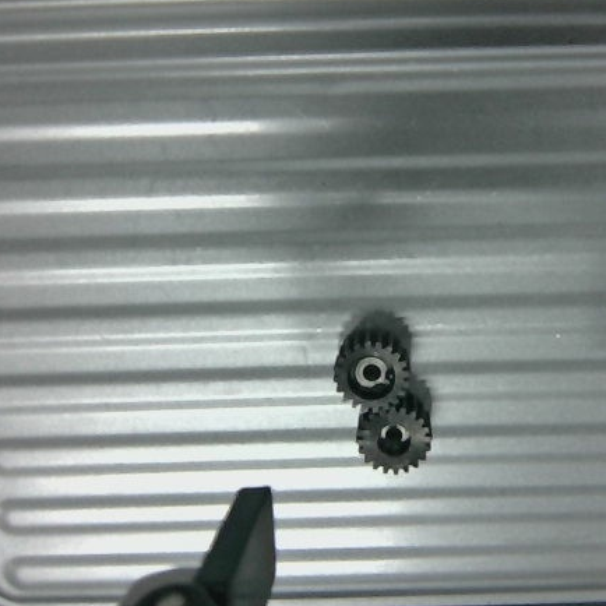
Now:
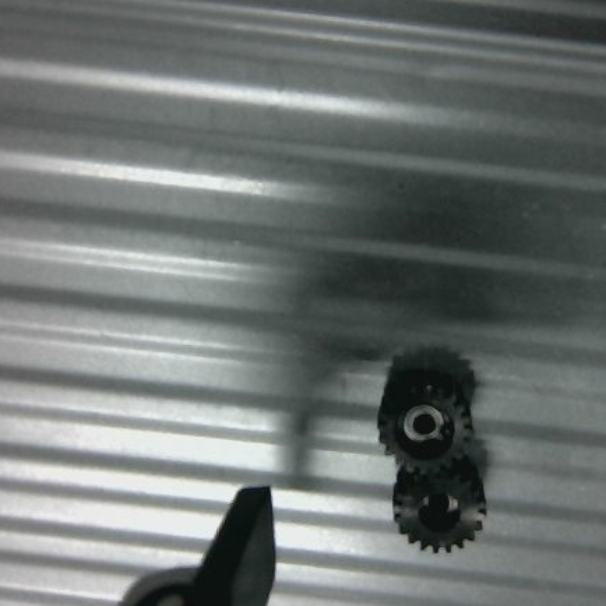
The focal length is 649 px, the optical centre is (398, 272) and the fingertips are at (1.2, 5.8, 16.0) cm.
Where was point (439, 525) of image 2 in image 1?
[395, 451]
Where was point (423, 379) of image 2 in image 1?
[365, 336]
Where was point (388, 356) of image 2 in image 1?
[338, 323]
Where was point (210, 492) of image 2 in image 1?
[210, 454]
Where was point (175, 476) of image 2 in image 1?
[180, 444]
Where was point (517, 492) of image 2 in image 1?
[459, 418]
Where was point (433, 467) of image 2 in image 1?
[383, 405]
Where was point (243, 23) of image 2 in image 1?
[175, 71]
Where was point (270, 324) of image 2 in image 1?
[237, 310]
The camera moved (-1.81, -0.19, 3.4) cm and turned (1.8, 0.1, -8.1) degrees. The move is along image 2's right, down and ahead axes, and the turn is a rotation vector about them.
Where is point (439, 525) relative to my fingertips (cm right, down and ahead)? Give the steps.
Same point in image 1: (395, 451)
Lens distortion: small
Corrected for the turn = (395, 451) rotated by (-1.8, -0.1, 8.1) degrees = (367, 471)
Parallax in x = 367 − 439 = -72 px
Pixels from centre = 367 − 398 = -31 px
Depth = (focal length × move right − pixels from centre × move ahead) ÷ parallax = (649 × (-1.81) − (-31) × 3.4) ÷ (-72) = (-1174.69 − (-105.4)) ÷ (-72) = -1069.29 ÷ (-72) = 14.9 cm
Right of the camera = (x − centre x) × depth ÷ focal length = (439 − 398) × 14.9 ÷ 649 = 0.9 cm
Down from the camera = (y − centre y) × depth ÷ focal length = (525 − 272) × 14.9 ÷ 649 = 5.8 cm
From the fingertips = (right, down, depth) − fingertips = (0.9, 5.8, 14.9) − (1.2, 5.8, 16.0) = (-0.3, 0.0, -1.1) cm
Between the fingers? yes
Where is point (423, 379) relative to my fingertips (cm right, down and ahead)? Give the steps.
Same point in image 1: (365, 336)
Lens distortion: small
Corrected for the turn = (365, 336) rotated by (-1.8, -0.1, 8.1) degrees = (354, 351)
Parallax in x = 354 − 423 = -69 px
Pixels from centre = 354 − 398 = -44 px
Depth = (focal length × move right − pixels from centre × move ahead) ÷ parallax = (649 × (-1.81) − (-44) × 3.4) ÷ (-69) = (-1174.69 − (-149.6)) ÷ (-69) = -1025.09 ÷ (-69) = 14.9 cm
Right of the camera = (x − centre x) × depth ÷ focal length = (423 − 398) × 14.9 ÷ 649 = 0.6 cm
Down from the camera = (y − centre y) × depth ÷ focal length = (379 − 272) × 14.9 ÷ 649 = 2.5 cm
From the fingertips = (right, down, depth) − fingertips = (0.6, 2.5, 14.9) − (1.2, 5.8, 16.0) = (-0.6, -3.3, -1.1) cm
Between the fingers? no
